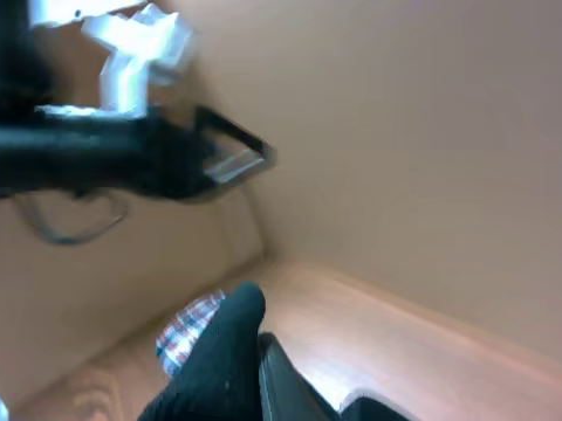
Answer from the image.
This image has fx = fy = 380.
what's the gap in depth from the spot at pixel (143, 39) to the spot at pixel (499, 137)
235 mm
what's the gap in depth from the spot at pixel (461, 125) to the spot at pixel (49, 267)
329 mm
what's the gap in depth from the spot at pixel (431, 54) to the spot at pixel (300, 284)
471 mm
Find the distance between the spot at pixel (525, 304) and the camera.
595 mm
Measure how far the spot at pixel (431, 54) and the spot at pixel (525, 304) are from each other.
397 mm
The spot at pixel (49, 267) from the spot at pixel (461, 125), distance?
878 mm
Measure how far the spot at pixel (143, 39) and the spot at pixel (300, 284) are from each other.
783 mm
